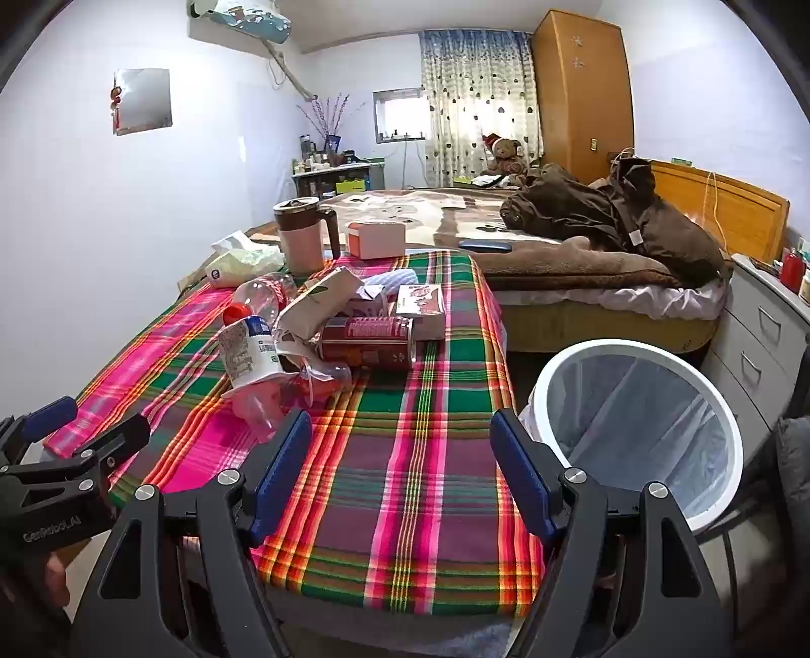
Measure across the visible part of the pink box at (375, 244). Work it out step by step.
Actual size ≈ 7.0 cm
Endpoints: (375, 220), (375, 258)
Size in pixels = 258 − 220 = 38 px
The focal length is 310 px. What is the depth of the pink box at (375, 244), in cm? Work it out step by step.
Distance = focal length × actual size ÷ size in pixels = 310 × 7.0 ÷ 38 = 57.1 cm
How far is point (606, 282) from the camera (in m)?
0.62
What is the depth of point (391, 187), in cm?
263.5
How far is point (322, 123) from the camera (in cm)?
234.9
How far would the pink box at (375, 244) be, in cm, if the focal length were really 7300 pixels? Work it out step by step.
Distance = focal length × actual size ÷ size in pixels = 7300 × 7.0 ÷ 38 = 1344.7 cm
